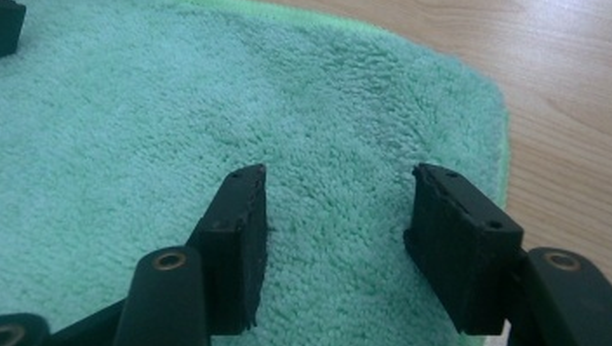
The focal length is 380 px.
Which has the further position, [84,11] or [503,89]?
[84,11]

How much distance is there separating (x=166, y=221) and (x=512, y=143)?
0.353 ft

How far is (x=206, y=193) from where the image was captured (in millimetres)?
100

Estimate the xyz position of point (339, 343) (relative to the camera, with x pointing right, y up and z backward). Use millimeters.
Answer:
(7, -37, -81)

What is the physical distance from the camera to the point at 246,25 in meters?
0.153

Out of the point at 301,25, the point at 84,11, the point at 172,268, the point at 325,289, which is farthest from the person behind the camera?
the point at 84,11

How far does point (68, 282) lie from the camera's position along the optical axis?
0.088m

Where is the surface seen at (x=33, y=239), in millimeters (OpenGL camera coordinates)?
(-68, -16, -94)

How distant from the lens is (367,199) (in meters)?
0.096

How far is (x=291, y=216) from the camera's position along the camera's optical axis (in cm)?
9.6

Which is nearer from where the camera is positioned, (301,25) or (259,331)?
(259,331)

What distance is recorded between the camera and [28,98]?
13.0 centimetres

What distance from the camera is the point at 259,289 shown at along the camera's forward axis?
85 mm

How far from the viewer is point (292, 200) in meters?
0.098

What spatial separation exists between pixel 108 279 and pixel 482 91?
0.120 m

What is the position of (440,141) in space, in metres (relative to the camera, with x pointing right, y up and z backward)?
(0.037, 0.009, -0.104)

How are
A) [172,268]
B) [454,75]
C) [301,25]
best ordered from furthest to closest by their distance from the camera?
1. [301,25]
2. [454,75]
3. [172,268]

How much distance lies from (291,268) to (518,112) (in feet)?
0.329

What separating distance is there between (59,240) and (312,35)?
0.103 metres

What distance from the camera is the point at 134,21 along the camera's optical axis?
0.161 meters
